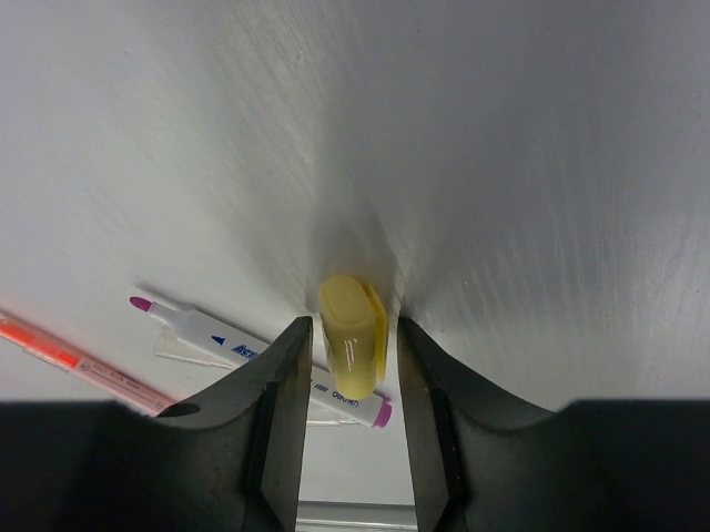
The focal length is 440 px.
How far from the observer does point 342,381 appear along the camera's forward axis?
0.144 metres

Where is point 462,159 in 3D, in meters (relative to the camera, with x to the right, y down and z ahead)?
(0.024, -0.026, 0.101)

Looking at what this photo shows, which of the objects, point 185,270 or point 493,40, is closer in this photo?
point 493,40

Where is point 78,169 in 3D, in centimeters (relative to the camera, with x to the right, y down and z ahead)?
(-7.9, -2.9, 12.1)

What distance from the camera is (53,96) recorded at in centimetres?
10.6

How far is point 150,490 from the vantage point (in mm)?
42

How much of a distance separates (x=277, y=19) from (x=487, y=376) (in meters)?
0.137

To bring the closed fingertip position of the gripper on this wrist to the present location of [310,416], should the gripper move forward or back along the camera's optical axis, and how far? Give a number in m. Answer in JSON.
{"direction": "forward", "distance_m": 0.050}

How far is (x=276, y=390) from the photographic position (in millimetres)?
86

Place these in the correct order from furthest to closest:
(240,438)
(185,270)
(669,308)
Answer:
(185,270) → (669,308) → (240,438)

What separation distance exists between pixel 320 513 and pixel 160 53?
36.2 cm

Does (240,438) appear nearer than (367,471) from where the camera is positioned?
Yes

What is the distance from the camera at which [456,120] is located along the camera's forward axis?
9.5cm

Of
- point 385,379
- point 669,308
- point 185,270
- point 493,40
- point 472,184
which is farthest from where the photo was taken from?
point 385,379

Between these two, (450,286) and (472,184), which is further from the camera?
(450,286)

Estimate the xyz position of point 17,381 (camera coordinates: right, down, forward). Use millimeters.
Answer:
(-192, 62, 241)

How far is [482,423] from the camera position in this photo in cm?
6.0

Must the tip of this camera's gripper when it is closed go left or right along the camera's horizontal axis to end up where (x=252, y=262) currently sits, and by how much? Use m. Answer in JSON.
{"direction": "left", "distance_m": 0.032}

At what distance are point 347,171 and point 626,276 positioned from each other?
82 mm

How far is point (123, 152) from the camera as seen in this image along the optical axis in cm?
11.4

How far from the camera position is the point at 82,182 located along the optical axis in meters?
0.125

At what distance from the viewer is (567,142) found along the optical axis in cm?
9.5

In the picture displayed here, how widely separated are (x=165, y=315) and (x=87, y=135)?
0.226ft

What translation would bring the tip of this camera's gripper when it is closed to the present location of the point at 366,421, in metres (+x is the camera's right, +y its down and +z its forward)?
(0.005, 0.044, 0.034)

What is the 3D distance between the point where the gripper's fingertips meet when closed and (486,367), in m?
0.053

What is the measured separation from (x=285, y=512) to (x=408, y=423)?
0.038 m

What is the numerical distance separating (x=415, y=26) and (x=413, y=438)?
0.093 metres
